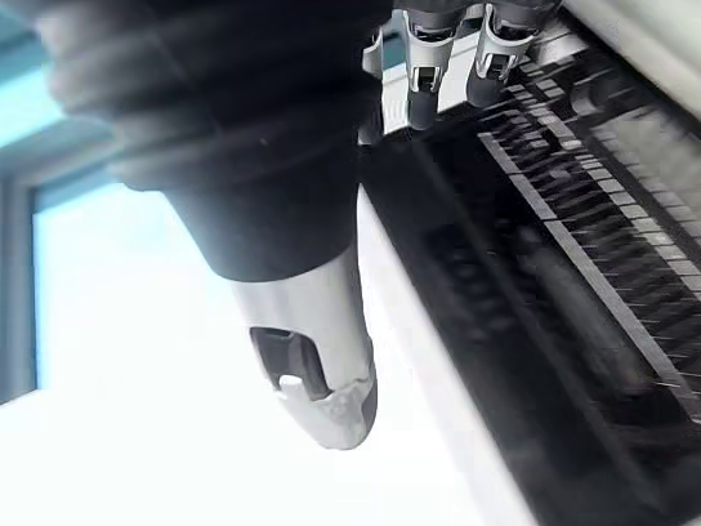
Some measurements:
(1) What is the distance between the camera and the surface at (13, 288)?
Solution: 0.913 m
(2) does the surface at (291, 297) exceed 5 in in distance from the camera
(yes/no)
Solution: no
